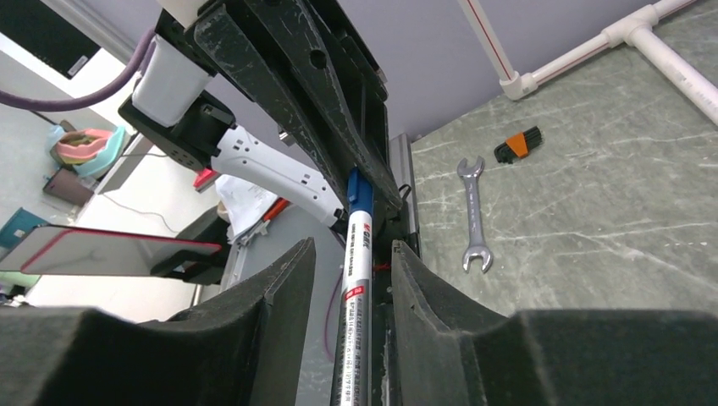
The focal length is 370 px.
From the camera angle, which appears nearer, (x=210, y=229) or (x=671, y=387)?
(x=671, y=387)

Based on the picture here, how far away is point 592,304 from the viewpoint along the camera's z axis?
0.408 m

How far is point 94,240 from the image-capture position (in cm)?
90.5

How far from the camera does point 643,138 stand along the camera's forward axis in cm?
47.8

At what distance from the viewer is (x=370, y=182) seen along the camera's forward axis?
0.188 metres

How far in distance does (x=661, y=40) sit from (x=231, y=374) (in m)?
0.724

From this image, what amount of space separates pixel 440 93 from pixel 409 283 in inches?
27.63

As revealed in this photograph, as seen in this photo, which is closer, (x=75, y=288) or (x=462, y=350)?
(x=462, y=350)

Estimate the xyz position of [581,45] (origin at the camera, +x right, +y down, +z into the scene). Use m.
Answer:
(0.355, -0.258, 0.600)

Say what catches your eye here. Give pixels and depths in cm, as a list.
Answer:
- white pipe (576, 55): 60.1 cm

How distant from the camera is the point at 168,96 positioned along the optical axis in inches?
15.49

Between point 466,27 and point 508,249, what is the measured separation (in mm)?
394

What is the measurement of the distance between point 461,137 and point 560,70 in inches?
7.68

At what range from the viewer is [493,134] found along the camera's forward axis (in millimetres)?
654

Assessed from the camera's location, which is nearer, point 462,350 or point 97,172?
point 462,350

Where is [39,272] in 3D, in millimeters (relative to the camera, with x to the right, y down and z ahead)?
(-876, 192, 975)

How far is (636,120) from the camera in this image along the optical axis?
19.64 inches

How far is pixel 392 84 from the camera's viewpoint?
0.725 metres
